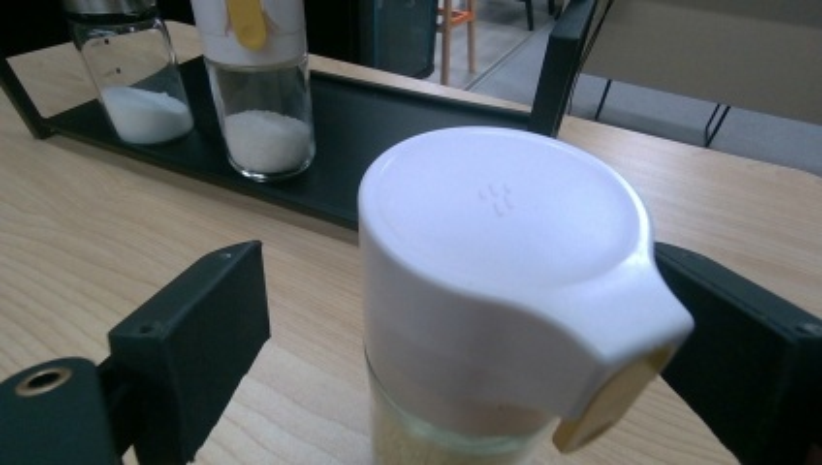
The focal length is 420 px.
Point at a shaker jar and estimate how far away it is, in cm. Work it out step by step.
Pixel: (119, 30)
Endpoints: (91, 78), (172, 51)
Size in the image = √((172 − 91)² + (78 − 51)²) = 85 px
True size ≈ 5.6 cm
Distance = focal length × true size / size in the image = 420 × 5.6 / 85 = 27.7 cm
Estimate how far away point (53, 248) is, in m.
0.251
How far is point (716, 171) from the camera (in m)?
0.345
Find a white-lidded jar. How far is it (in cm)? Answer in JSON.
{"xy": [530, 322], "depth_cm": 6.5}
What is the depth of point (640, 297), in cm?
6.7
